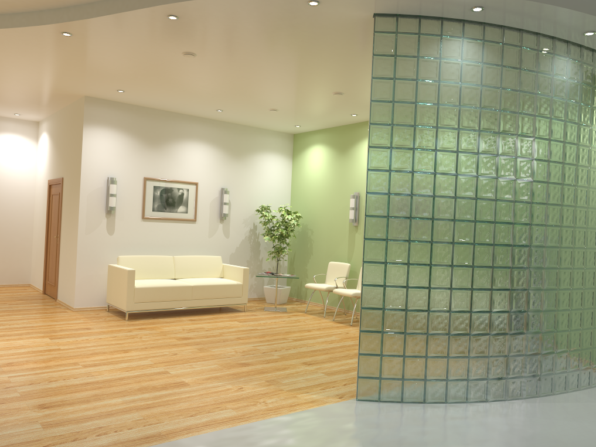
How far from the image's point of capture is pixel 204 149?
9.36m

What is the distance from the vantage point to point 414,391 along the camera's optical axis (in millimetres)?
4500

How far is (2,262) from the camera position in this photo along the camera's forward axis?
10.2m

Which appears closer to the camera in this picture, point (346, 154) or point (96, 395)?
point (96, 395)

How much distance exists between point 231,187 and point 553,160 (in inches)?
239

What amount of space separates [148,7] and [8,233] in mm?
7510

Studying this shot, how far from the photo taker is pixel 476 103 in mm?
4575

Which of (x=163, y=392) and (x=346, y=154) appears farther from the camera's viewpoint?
(x=346, y=154)

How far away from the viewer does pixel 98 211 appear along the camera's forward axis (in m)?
8.24

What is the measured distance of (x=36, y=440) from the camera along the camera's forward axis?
3.39 meters

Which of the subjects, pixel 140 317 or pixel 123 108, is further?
pixel 123 108

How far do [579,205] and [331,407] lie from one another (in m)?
3.08

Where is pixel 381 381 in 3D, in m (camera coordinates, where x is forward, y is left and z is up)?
(4.48, -0.72, -1.36)

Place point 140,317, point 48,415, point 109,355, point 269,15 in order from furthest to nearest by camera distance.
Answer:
1. point 140,317
2. point 109,355
3. point 269,15
4. point 48,415

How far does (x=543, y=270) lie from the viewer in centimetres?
483

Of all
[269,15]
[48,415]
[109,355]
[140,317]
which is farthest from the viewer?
[140,317]

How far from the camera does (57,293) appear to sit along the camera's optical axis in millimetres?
8856

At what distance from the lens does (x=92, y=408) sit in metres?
4.01

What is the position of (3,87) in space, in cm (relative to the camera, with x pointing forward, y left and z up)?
(779, 442, 204)

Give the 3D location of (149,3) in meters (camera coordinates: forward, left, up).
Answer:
(4.58, 1.31, 1.94)

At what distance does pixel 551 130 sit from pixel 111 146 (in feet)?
21.0

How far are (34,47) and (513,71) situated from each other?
5065 mm

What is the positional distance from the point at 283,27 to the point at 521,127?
7.80 ft
